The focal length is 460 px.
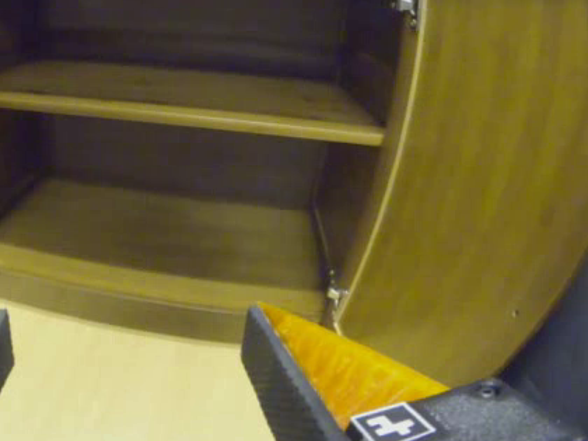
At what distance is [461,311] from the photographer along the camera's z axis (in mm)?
350

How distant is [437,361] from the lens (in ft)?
1.223

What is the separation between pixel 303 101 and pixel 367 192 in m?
0.167

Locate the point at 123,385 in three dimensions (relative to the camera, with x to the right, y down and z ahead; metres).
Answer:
(-0.207, 0.266, 0.544)

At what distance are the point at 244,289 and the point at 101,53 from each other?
0.537 metres

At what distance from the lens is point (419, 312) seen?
41.9cm

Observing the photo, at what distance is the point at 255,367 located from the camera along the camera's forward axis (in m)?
0.150

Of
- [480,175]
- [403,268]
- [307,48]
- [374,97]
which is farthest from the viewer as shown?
[307,48]

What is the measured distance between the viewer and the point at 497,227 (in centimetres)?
31.2

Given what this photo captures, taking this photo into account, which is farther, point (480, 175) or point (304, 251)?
point (304, 251)

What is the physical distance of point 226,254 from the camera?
0.739 m

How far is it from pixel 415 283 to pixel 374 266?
98 millimetres

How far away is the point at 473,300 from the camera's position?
335 millimetres

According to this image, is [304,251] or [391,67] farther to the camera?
[304,251]

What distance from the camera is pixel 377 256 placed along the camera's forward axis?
1.719 feet

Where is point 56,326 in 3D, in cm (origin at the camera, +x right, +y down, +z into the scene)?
(-34.2, 20.0, 59.6)

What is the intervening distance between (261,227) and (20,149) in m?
0.484

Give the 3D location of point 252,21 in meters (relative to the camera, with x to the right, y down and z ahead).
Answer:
(-0.055, -0.399, 0.727)

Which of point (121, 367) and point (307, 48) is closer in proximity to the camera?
point (121, 367)

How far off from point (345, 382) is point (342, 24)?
0.778 metres

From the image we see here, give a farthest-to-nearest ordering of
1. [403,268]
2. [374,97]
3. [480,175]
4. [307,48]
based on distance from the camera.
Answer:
[307,48] → [374,97] → [403,268] → [480,175]

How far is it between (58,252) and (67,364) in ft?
0.679

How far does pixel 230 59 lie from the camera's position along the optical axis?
757 mm
